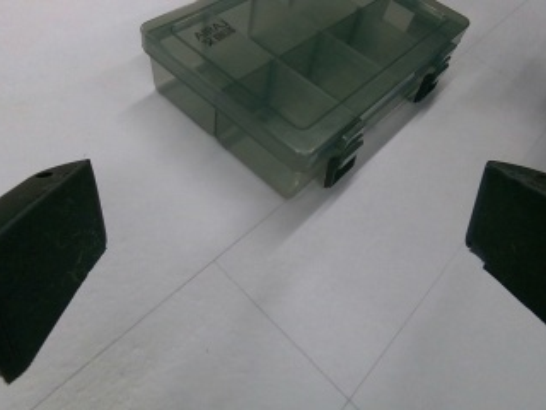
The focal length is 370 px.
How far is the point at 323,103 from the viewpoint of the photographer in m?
0.211

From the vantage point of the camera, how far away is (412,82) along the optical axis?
254 mm

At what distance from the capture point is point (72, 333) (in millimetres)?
166

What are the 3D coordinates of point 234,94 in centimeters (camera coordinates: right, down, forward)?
(-2.1, -6.1, 20.3)

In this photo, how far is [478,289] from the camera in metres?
0.212

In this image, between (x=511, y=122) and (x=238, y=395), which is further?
(x=511, y=122)

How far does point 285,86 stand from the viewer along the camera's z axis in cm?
21.5

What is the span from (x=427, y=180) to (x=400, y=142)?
3.4 centimetres

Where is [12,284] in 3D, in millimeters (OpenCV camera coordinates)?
(-44, 13, 61)

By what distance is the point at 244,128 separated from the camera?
0.202 m

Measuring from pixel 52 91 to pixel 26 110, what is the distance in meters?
0.022

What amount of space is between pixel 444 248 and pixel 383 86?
10.4cm

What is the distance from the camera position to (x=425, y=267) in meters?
0.215

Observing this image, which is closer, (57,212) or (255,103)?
(57,212)

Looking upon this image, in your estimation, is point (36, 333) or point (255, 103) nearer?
point (36, 333)

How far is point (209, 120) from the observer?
0.231m

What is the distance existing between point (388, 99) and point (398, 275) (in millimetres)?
107

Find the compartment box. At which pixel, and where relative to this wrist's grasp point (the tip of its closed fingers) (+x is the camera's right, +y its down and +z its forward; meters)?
[301,77], offset (0.016, -0.072, 0.116)
